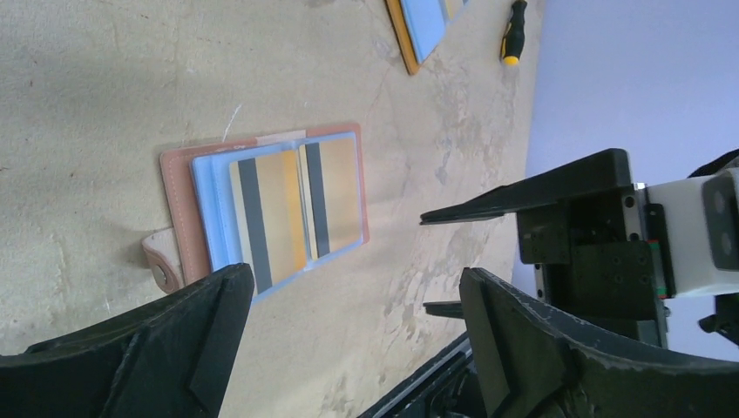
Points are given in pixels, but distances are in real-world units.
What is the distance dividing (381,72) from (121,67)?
20.8 centimetres

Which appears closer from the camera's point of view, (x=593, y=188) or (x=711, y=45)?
(x=593, y=188)

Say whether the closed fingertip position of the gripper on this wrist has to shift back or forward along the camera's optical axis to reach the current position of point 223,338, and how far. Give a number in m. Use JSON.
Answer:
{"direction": "back", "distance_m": 0.029}

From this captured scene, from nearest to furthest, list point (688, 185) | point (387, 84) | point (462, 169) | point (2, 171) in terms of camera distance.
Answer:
1. point (2, 171)
2. point (688, 185)
3. point (387, 84)
4. point (462, 169)

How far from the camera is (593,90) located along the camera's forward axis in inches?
27.34

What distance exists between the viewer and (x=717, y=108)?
593mm

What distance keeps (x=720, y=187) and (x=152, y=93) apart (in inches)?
11.07

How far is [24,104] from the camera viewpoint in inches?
5.94

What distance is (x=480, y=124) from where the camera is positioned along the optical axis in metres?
0.53

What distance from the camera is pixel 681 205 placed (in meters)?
0.19

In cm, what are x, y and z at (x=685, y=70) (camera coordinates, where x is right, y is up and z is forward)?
(51.3, 23.2, 61.3)

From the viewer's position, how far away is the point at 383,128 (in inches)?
13.65

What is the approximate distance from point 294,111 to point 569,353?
0.23 metres

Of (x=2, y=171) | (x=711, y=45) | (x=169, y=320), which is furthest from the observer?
(x=711, y=45)

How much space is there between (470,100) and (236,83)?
0.34 metres

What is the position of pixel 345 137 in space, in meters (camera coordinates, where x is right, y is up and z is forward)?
(-0.023, 0.059, 0.304)

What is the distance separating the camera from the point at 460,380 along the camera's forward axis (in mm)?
559

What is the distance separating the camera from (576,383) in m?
0.07

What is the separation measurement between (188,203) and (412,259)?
267 millimetres

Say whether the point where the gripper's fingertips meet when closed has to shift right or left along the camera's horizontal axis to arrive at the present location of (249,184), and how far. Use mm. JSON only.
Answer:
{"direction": "left", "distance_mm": 70}

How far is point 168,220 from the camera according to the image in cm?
20.3

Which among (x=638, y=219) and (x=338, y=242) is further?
(x=338, y=242)

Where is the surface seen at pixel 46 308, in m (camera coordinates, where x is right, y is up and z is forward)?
(-0.146, -0.044, 0.166)

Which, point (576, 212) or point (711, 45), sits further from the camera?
point (711, 45)

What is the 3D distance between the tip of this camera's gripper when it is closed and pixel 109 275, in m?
0.13

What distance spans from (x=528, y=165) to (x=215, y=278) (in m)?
0.76

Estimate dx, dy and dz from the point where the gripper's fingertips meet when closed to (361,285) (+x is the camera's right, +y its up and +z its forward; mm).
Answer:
(-5, -45, 205)
